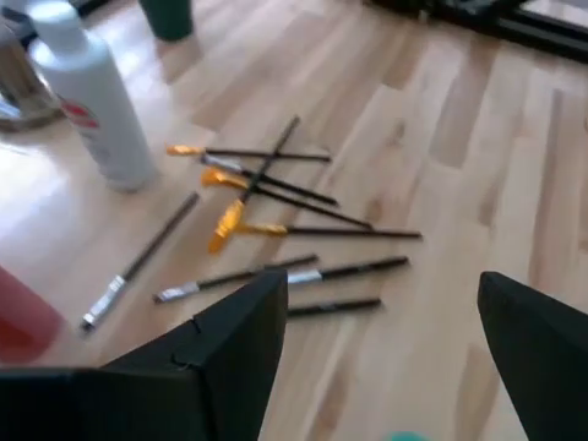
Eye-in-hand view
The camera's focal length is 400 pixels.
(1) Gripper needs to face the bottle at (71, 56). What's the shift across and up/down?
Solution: About 20.3 centimeters left and 7.2 centimeters up.
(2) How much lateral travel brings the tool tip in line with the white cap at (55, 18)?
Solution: That's 20.3 centimeters left.
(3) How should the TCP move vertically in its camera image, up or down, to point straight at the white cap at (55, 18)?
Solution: Up, as the camera sees it.
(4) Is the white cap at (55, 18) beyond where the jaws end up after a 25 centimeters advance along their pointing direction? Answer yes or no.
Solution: no
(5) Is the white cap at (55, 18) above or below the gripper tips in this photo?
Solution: The white cap at (55, 18) appears above the gripper tips in the photo.
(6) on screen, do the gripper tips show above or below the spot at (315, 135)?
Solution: The gripper tips appear below the spot at (315, 135) in the photo.
